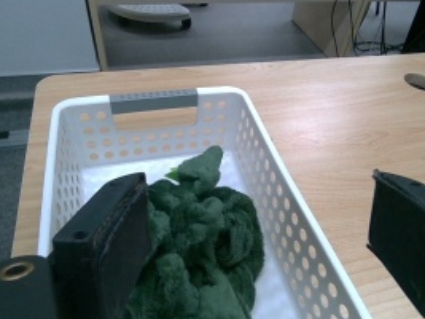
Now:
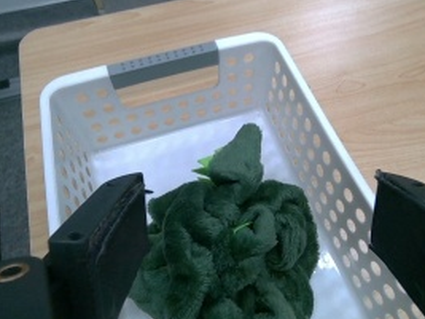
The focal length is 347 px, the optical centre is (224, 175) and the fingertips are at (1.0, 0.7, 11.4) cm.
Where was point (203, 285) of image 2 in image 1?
[160, 238]
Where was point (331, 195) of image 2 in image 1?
[282, 221]
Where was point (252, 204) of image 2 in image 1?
[207, 196]
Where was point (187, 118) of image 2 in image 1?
[167, 149]
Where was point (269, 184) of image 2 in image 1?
[224, 188]
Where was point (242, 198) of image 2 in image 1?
[200, 190]
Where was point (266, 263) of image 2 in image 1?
[215, 253]
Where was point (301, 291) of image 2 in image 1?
[245, 286]
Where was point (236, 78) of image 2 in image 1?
[211, 121]
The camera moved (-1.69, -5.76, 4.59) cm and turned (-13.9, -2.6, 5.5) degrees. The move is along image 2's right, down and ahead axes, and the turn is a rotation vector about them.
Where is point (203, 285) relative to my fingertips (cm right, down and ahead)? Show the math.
Match in image 1: (160, 238)
Lens distortion: small
With the camera's turn undone = (160, 238) rotated by (13.9, 2.6, -5.5) degrees = (179, 158)
Parallax in y = 158 - 285 = -127 px
Pixels from centre = 158 - 175 = -17 px
Depth = (focal length * move down - pixels from centre * move ahead) / parallax = (347 * (-5.76) - (-17) * 4.59) / (-127) = (-1998.72 - (-78.03)) / (-127) = -1920.69 / (-127) = 15.1 cm
Right of the camera = (x - centre x) * depth / focal length = (203 - 224) * 15.1 / 347 = -0.9 cm
Down from the camera = (y - centre y) * depth / focal length = (285 - 175) * 15.1 / 347 = 4.8 cm
From the fingertips = (right, down, depth) - fingertips = (-0.9, 4.8, 15.1) - (1.0, 0.7, 11.4) = (-1.9, 4.1, 3.7) cm
Between the fingers? no
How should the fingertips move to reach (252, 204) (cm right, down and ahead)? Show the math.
Match in image 1: (207, 196)
Lens distortion: small
With the camera's turn undone = (207, 196) rotated by (13.9, 2.6, -5.5) degrees = (221, 112)
Parallax in y = 112 - 204 = -92 px
Pixels from centre = 112 - 175 = -63 px
Depth = (focal length * move down - pixels from centre * move ahead) / parallax = (347 * (-5.76) - (-63) * 4.59) / (-92) = (-1998.72 - (-289.17)) / (-92) = -1709.55 / (-92) = 18.6 cm
Right of the camera = (x - centre x) * depth / focal length = (252 - 224) * 18.6 / 347 = 1.5 cm
Down from the camera = (y - centre y) * depth / focal length = (204 - 175) * 18.6 / 347 = 1.6 cm
From the fingertips = (right, down, depth) - fingertips = (1.5, 1.6, 18.6) - (1.0, 0.7, 11.4) = (0.5, 0.9, 7.2) cm
Between the fingers? no
